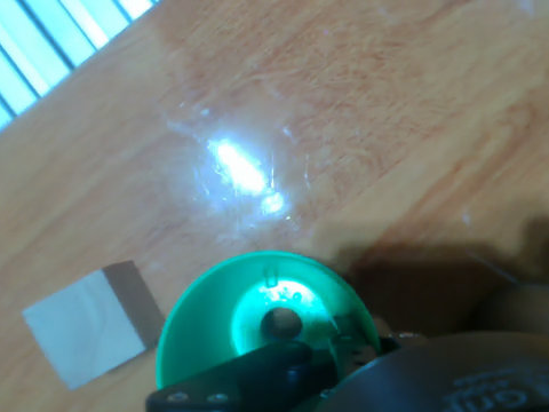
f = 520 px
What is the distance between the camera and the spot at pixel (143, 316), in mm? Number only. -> 284
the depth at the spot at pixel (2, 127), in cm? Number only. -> 31.6
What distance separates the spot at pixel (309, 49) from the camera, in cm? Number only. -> 31.3
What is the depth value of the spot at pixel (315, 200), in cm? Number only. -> 31.3
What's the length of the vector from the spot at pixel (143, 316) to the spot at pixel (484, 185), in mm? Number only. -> 212
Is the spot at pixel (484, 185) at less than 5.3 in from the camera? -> no
